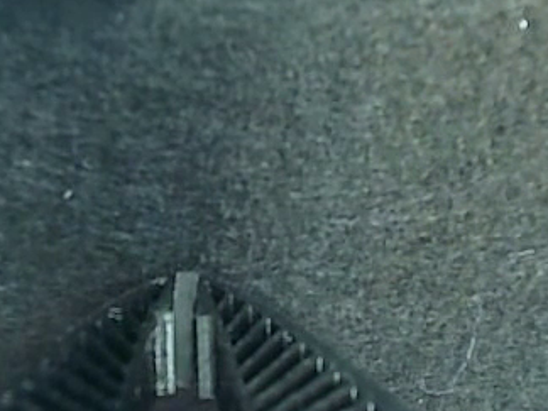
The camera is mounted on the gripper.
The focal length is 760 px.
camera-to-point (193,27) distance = 0.121 meters
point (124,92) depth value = 0.122 meters
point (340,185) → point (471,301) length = 0.039 meters
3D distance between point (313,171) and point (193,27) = 0.033 meters
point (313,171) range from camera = 0.135 meters
